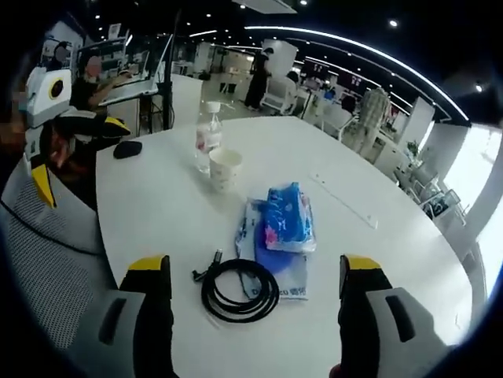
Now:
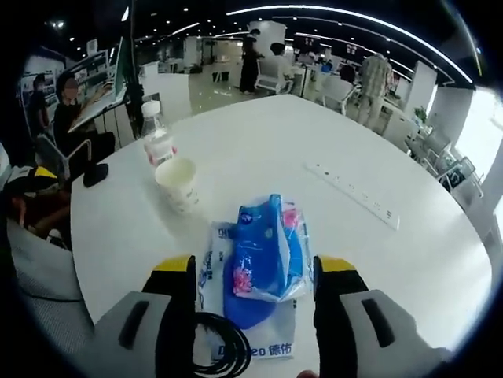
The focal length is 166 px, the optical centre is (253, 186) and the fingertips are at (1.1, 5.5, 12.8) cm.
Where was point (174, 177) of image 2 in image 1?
[226, 160]
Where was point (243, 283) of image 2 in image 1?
[272, 237]
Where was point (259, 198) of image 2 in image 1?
[282, 185]
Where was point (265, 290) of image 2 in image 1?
[289, 240]
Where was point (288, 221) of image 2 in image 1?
[302, 202]
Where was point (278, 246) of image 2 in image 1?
[298, 213]
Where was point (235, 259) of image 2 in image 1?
[264, 223]
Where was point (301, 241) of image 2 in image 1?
[308, 218]
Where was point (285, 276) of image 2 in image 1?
[303, 231]
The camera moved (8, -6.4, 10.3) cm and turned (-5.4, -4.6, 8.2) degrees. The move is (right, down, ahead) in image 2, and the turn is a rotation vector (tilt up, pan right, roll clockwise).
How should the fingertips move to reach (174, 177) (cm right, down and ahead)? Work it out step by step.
Same point in image 1: (226, 160)
Lens distortion: too large to triangulate
Depth ≈ 23.1 cm
Right of the camera ≈ -12.1 cm
Down from the camera ≈ -1.3 cm
Offset = (right, down, depth) - fingertips = (-12.1, -1.3, 23.1) - (1.1, 5.5, 12.8) = (-13.2, -6.8, 10.3) cm
Would the fingertips close on that exact spot? no
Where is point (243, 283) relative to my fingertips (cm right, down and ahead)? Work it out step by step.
Same point in image 1: (272, 237)
Lens distortion: too large to triangulate
Depth ≈ 17.8 cm
Right of the camera ≈ -1.3 cm
Down from the camera ≈ 11.8 cm
Offset = (right, down, depth) - fingertips = (-1.3, 11.8, 17.8) - (1.1, 5.5, 12.8) = (-2.4, 6.3, 5.0) cm
Would the fingertips close on that exact spot? no
